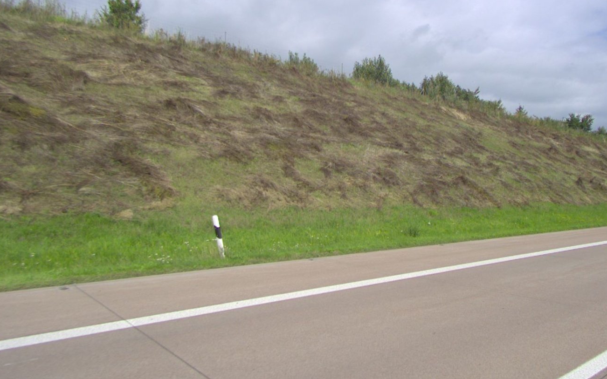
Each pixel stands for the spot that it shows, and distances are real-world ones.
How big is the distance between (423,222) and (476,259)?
29.1 ft

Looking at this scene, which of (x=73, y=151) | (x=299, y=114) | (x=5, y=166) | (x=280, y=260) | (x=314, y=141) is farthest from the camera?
(x=299, y=114)

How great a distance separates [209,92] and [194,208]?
31.7ft

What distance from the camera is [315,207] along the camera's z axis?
17.2 metres

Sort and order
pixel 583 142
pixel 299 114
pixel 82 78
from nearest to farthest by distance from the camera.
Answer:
pixel 82 78
pixel 299 114
pixel 583 142

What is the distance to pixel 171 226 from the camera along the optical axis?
1326cm

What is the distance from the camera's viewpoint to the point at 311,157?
68.0ft

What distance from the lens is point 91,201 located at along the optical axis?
1301 cm

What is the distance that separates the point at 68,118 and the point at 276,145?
809cm

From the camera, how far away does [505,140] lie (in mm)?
39530

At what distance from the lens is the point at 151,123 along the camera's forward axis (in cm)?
1761

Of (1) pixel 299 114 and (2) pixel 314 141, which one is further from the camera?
(1) pixel 299 114

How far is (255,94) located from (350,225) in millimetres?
10819

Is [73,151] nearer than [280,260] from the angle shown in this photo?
No

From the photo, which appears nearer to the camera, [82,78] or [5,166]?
[5,166]

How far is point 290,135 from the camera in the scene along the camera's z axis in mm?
22029

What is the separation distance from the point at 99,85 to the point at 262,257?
1281cm

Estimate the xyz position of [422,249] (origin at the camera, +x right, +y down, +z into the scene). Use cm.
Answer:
(314, 152, 1204)

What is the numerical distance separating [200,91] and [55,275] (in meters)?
15.8

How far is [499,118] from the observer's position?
46.4 metres

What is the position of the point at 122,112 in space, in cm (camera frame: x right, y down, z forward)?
(-674, -277, 1757)

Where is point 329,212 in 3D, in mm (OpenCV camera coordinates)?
(979, 825, 17253)

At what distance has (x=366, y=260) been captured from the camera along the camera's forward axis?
10.1m
